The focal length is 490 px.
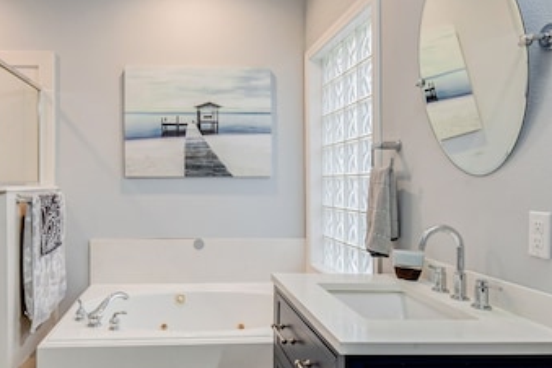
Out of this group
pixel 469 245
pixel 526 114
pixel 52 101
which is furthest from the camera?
pixel 52 101

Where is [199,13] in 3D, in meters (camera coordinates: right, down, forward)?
(-0.52, -1.14, 3.22)

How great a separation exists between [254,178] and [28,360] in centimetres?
176

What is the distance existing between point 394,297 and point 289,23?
222cm

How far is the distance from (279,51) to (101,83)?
1211mm

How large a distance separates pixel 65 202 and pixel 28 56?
100 cm

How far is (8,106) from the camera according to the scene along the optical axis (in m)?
2.54

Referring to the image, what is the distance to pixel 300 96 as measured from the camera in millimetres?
3352

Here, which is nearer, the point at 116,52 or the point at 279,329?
the point at 279,329

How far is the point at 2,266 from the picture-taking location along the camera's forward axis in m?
2.14

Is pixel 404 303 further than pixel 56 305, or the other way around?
pixel 56 305

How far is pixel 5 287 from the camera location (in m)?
2.15

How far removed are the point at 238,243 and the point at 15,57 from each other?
192 centimetres

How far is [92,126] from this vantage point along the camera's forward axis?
10.1 ft

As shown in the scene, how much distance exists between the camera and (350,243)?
9.09 feet

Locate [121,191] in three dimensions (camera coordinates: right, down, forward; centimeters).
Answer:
(-103, 5, 310)

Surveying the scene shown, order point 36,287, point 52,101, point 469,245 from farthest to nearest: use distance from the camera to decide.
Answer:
point 52,101 → point 36,287 → point 469,245

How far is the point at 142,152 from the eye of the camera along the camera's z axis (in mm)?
3110

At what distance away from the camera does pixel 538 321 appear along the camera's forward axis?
132cm

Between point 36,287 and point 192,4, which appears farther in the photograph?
point 192,4

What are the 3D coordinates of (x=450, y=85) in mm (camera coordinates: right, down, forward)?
(545, -317, 1693)

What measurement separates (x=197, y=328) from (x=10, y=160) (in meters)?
1.51

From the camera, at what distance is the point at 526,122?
1.38 metres
